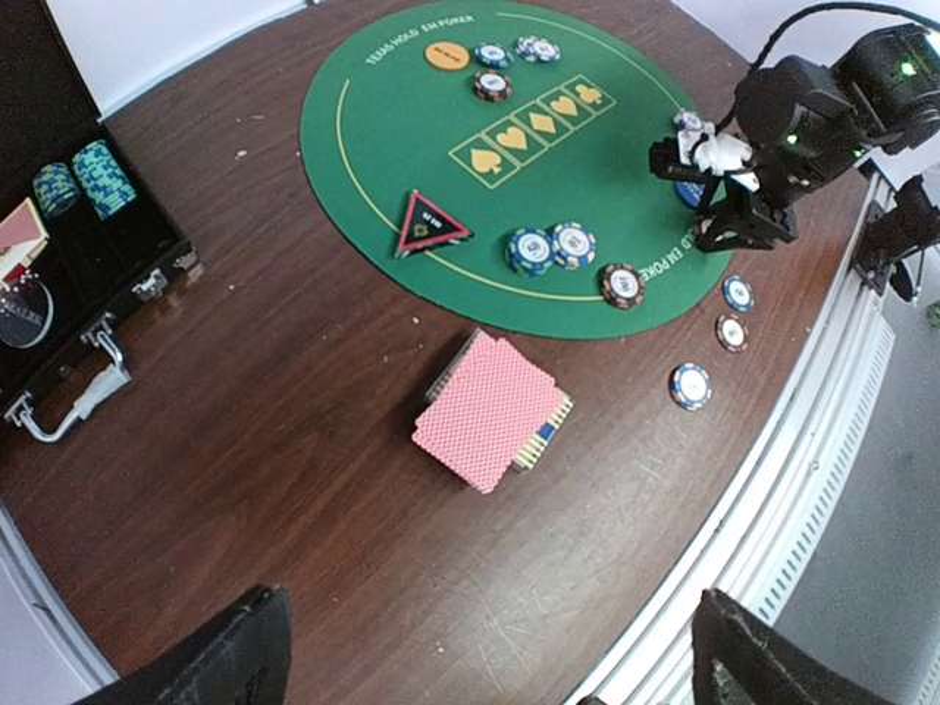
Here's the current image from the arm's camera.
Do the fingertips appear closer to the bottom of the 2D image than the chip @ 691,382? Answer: yes
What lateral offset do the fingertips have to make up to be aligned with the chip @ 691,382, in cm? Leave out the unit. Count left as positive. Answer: -17.8
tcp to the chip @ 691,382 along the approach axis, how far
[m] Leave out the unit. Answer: 0.304
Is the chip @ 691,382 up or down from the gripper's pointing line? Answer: down
